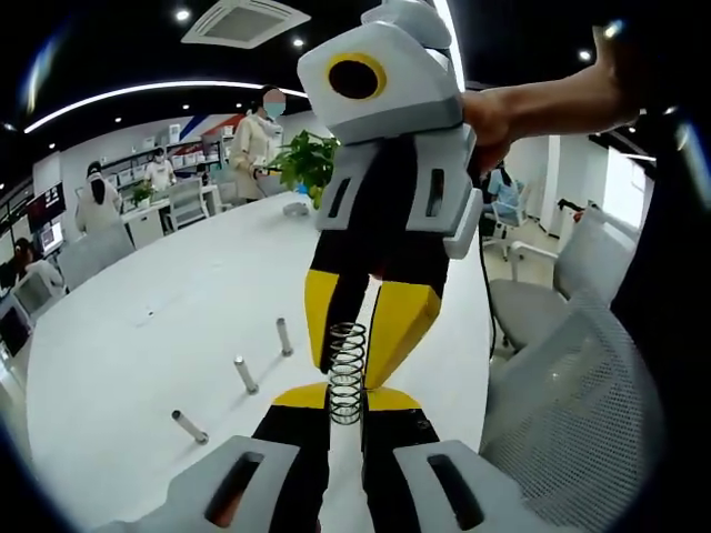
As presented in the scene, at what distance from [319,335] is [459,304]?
36.1 centimetres

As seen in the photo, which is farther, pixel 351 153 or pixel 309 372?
pixel 309 372

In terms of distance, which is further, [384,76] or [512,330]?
[512,330]

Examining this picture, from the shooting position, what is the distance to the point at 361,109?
96 millimetres

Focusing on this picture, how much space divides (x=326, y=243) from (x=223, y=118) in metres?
6.47

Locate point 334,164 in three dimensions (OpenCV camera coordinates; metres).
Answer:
(-0.009, -0.068, 0.134)

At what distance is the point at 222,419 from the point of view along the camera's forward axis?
0.20 meters

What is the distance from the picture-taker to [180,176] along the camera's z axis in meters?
3.79

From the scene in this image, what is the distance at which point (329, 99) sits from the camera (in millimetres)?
94

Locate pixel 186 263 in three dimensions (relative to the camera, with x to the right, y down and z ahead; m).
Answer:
(-0.471, -0.035, 0.561)

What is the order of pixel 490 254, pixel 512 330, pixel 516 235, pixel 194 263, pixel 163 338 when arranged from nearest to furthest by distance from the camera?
pixel 163 338 < pixel 194 263 < pixel 512 330 < pixel 490 254 < pixel 516 235

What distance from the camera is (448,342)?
0.32m

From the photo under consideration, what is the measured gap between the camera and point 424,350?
0.30 metres

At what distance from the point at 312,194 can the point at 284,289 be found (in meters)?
0.40

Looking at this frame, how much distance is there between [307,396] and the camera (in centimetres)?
8.8

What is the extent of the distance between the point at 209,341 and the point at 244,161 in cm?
133.2

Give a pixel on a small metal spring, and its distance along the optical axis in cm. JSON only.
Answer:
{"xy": [347, 372], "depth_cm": 10.4}

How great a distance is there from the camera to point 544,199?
346.4 centimetres
